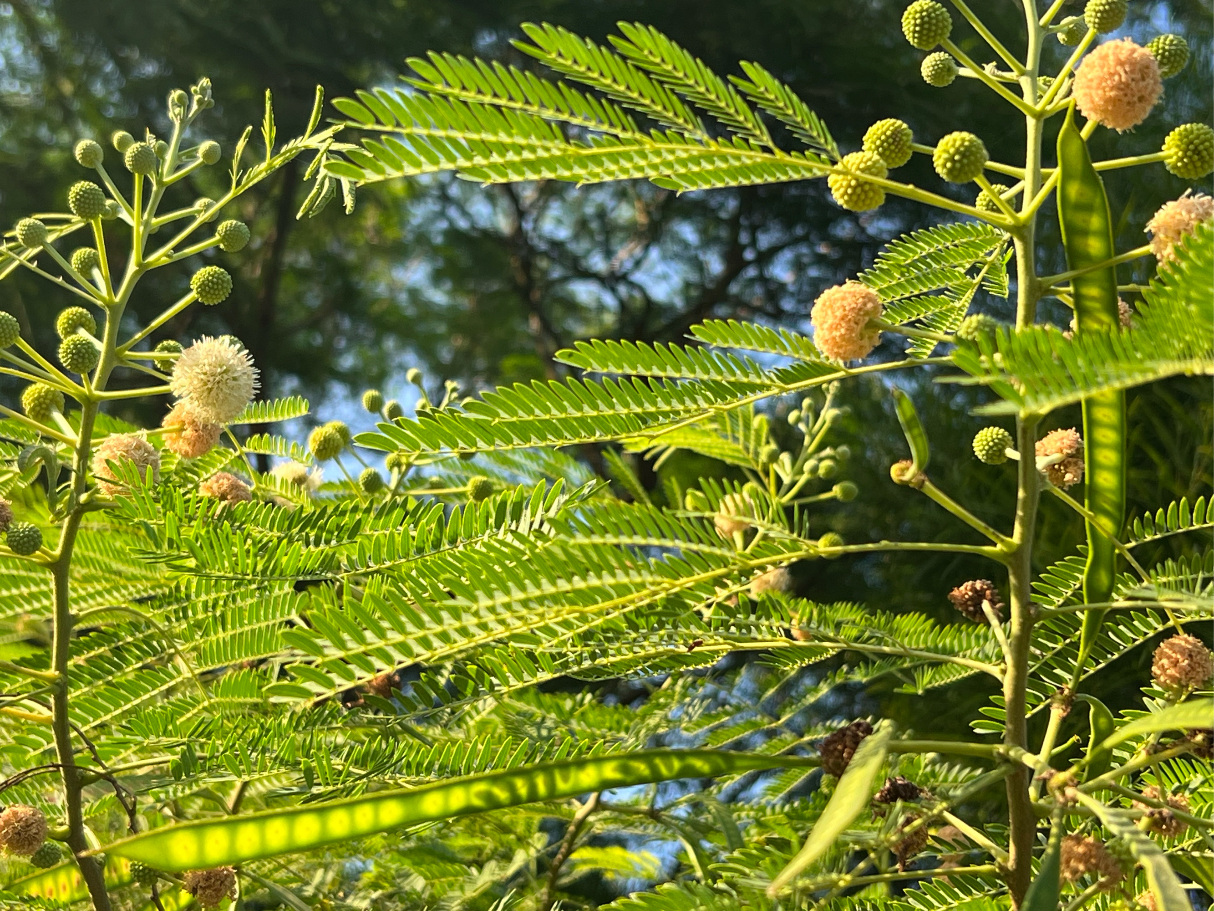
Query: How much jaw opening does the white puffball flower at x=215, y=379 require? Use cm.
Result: About 1.9 centimetres.
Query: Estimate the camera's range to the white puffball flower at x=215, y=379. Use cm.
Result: About 39.0 centimetres.
